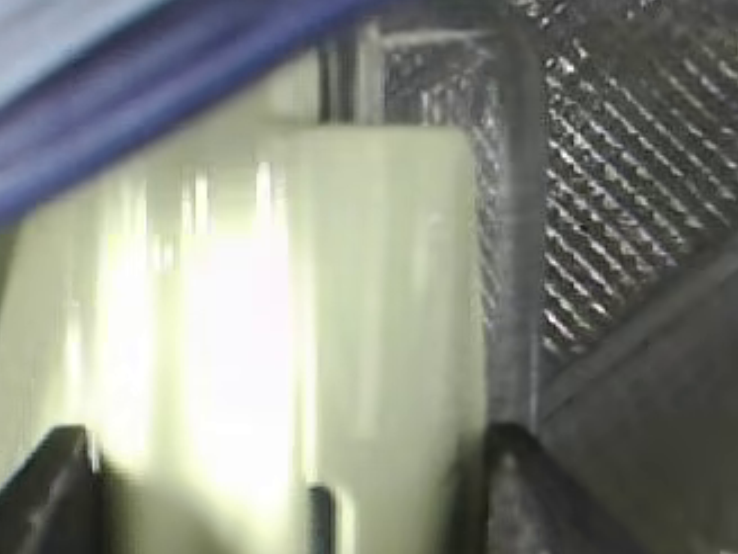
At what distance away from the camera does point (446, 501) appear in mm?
98

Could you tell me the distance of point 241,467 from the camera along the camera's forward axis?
0.09m

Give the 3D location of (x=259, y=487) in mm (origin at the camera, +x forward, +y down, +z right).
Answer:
(89, 17, -9)

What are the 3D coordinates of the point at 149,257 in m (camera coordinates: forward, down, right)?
(0.092, -0.002, -0.019)

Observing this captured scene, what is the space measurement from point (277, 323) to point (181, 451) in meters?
0.01

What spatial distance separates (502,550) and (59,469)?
0.04m

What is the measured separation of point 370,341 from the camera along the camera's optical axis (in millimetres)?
90

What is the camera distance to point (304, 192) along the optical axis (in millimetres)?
87

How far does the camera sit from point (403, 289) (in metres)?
0.09

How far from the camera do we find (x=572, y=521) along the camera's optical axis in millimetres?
96

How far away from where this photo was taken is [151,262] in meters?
0.09

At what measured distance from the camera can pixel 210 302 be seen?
9.0cm

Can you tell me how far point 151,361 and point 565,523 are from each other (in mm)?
38

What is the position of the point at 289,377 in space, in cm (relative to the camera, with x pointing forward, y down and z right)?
(8.8, 0.8, -0.6)

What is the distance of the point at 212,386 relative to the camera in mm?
90

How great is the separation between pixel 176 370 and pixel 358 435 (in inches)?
0.63
